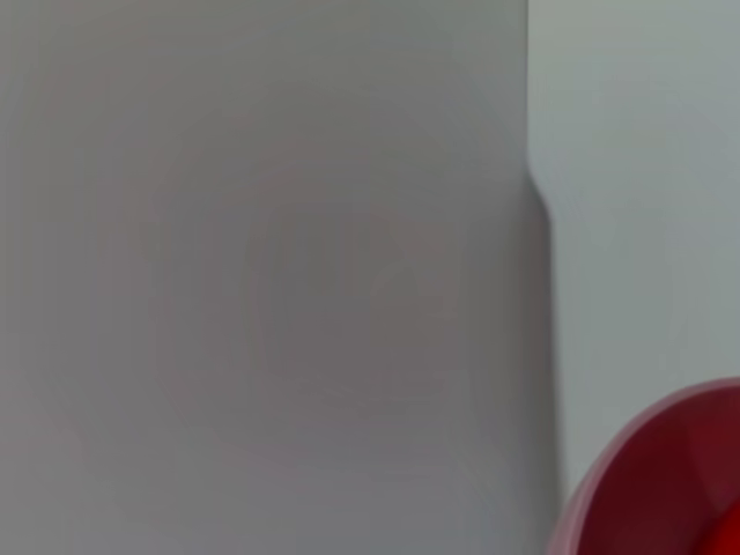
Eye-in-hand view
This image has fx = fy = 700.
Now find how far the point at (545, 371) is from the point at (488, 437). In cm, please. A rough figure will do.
6 centimeters

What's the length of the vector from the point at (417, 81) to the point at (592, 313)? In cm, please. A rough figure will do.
19 centimeters

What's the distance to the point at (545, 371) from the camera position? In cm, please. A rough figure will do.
47 centimeters

